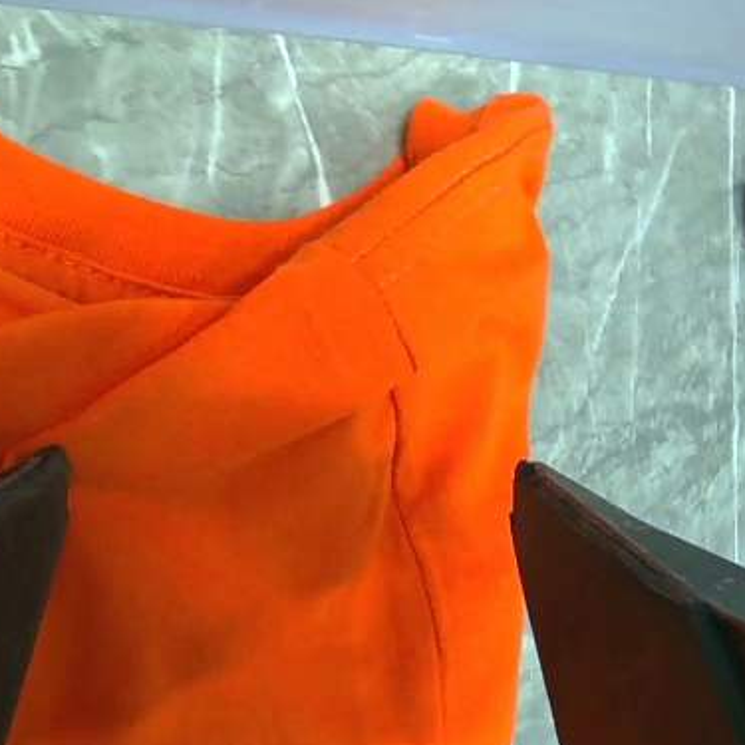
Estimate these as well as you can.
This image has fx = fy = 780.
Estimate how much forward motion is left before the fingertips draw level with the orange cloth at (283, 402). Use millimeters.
approx. 17 mm

